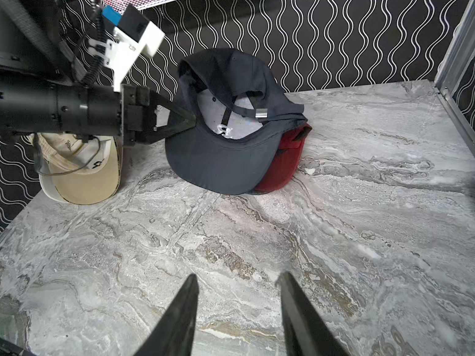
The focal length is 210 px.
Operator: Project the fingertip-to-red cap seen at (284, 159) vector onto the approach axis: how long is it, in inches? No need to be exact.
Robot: 14 in
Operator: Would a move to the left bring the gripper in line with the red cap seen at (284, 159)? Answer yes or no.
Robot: no
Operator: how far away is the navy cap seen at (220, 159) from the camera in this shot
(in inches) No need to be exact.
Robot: 14 in
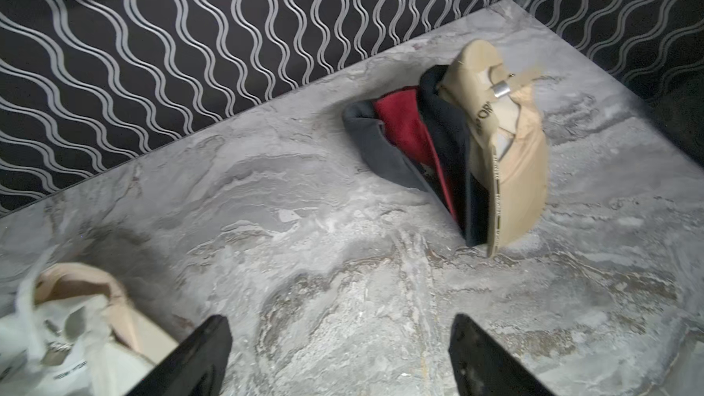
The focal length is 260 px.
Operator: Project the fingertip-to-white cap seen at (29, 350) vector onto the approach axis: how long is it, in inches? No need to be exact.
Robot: 5 in
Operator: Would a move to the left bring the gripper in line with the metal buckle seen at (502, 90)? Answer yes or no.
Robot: no
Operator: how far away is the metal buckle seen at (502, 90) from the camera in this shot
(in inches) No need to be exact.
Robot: 14 in
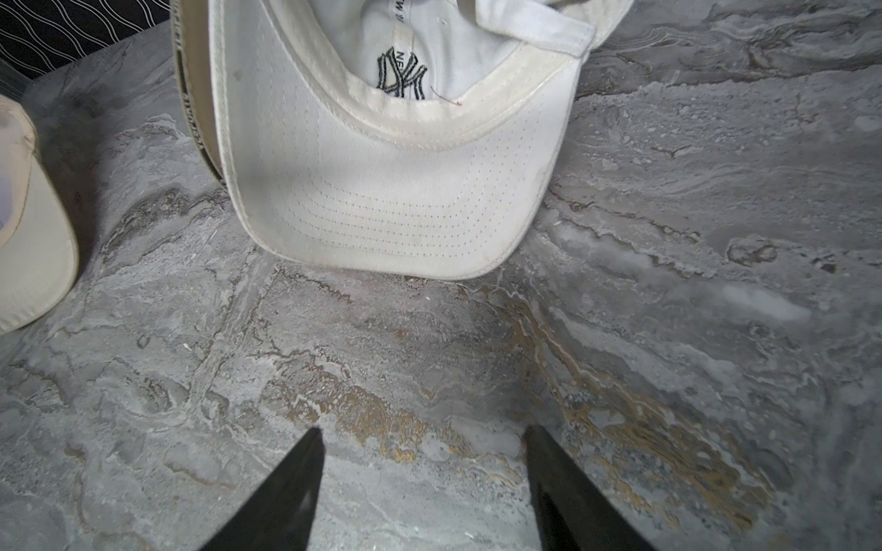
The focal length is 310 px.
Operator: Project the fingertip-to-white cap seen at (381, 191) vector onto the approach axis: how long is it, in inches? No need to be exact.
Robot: 5 in
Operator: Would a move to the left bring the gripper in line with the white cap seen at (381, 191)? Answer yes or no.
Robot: yes
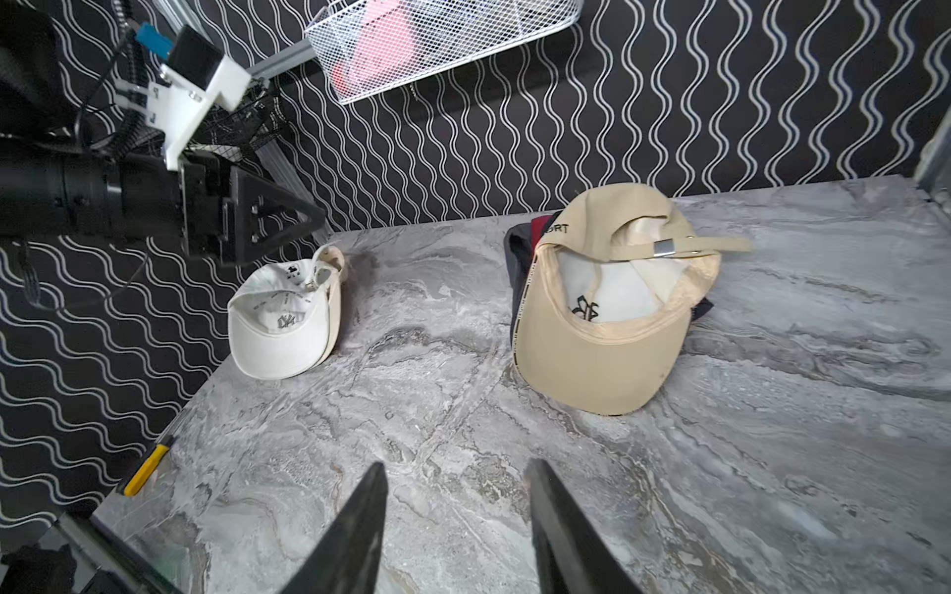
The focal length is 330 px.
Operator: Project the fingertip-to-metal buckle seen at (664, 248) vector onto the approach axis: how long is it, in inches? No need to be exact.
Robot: 12 in
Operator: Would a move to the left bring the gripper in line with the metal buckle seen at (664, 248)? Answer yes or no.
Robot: no
